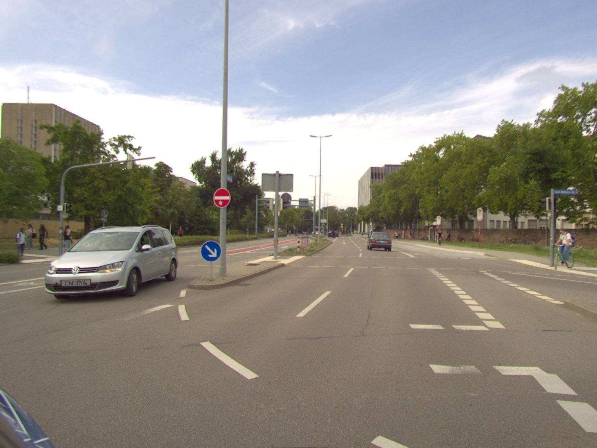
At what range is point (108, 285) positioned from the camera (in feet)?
28.3

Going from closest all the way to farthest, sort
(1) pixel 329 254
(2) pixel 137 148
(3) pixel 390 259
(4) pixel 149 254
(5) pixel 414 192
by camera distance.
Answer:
1. (4) pixel 149 254
2. (3) pixel 390 259
3. (1) pixel 329 254
4. (2) pixel 137 148
5. (5) pixel 414 192

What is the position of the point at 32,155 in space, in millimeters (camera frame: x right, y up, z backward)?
(-17188, 4316, -24420)

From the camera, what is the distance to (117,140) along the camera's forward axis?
4131cm

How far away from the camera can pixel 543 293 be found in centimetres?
895

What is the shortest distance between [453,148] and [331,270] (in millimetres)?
53546

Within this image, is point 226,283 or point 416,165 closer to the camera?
point 226,283

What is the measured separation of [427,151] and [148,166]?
52563 mm

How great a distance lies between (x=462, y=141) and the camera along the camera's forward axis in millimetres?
63555

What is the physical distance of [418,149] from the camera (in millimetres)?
71512

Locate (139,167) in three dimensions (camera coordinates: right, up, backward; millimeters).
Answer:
(-17556, 6104, -41578)

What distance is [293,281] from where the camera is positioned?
442 inches

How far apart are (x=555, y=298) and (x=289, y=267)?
958cm

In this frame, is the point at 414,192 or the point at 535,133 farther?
the point at 414,192

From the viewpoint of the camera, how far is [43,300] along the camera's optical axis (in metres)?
8.15

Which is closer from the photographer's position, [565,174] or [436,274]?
[436,274]

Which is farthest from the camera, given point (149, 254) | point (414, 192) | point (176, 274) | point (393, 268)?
point (414, 192)

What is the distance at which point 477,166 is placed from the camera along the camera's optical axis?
51625 mm

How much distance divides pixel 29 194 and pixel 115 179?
42.7 feet

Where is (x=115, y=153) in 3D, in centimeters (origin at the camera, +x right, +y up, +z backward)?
(-2004, 755, -4124)

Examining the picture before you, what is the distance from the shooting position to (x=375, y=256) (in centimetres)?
2220

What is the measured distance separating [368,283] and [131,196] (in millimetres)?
34101

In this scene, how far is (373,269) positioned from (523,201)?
42377 mm
